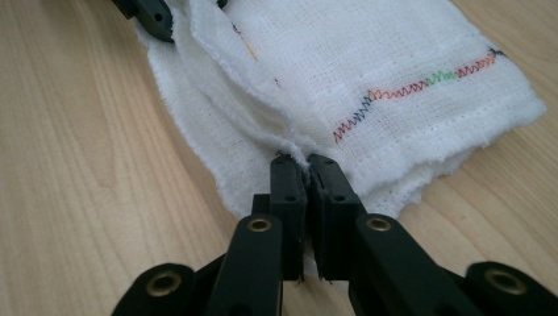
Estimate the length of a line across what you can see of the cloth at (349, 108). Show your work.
Actual span: about 13.6 cm
Edge pixels: (169, 108), (544, 108)
Apparent span = 544 - 169 = 375 px
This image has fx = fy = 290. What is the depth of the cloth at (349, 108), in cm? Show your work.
Depth = focal length * actual span / apparent span = 290 * 13.6 / 375 = 10.5 cm
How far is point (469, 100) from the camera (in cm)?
10.0
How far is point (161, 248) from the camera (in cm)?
10.4
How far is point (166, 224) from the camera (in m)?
0.108
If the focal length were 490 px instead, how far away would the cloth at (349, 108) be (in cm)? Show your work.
Depth = focal length * actual span / apparent span = 490 * 13.6 / 375 = 17.8 cm
